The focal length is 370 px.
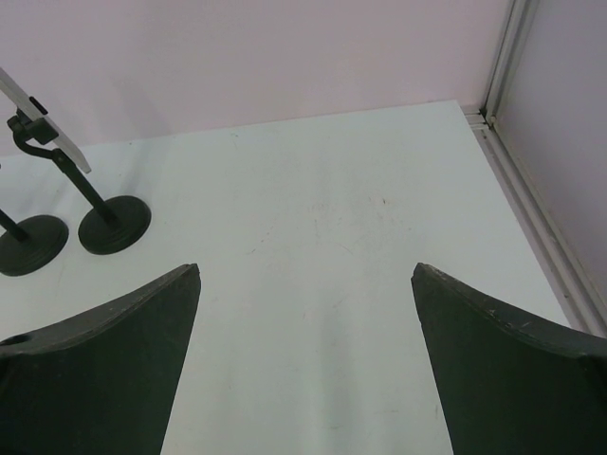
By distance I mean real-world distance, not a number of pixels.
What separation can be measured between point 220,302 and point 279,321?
0.276 feet

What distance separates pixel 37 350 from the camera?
0.067 metres

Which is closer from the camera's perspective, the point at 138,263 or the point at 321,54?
the point at 138,263

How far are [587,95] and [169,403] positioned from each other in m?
0.559

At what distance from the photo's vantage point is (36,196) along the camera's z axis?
66.1 centimetres

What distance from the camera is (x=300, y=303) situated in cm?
46.1

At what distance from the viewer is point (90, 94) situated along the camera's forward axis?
0.658 m

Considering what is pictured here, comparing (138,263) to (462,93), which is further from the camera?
(462,93)

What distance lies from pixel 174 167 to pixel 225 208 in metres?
0.156

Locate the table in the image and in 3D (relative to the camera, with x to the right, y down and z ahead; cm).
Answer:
(332, 209), at (3.6, -3.2, 55.2)

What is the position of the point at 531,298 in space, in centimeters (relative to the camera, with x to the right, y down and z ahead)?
(26.0, 7.9, 42.7)

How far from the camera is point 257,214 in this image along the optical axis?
563 millimetres

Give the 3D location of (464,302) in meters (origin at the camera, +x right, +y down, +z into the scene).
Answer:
(0.043, 0.020, 0.102)

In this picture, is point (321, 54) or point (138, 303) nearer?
point (138, 303)

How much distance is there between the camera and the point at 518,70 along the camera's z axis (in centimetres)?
59.6

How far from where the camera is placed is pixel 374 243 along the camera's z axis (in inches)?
19.84

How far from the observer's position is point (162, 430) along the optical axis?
114mm

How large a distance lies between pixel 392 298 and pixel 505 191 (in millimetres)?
262
